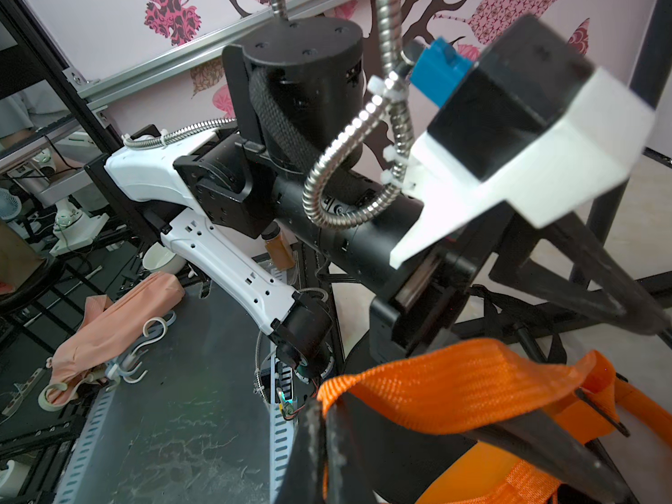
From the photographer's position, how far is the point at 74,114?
48.3cm

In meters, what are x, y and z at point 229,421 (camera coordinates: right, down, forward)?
(-0.177, 0.261, 0.503)

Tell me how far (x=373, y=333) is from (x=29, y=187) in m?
0.786

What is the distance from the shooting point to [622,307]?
16.6 cm

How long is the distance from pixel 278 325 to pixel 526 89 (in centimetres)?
37.1

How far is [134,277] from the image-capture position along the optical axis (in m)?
0.853

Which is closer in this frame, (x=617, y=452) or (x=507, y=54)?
(x=507, y=54)

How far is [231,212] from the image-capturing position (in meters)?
0.220

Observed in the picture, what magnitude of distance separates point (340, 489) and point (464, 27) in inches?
25.95

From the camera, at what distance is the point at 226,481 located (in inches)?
17.51

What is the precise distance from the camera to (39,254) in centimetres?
133.8

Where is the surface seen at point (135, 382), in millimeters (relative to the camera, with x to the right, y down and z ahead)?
(-401, 244, 602)

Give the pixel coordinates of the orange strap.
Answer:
(457, 386)

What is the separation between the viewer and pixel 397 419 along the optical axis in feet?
0.351

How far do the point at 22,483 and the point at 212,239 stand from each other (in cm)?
55.8

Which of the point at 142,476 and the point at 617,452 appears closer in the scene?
the point at 617,452

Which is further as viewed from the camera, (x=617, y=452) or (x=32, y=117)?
(x=32, y=117)

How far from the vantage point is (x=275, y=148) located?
0.175 metres
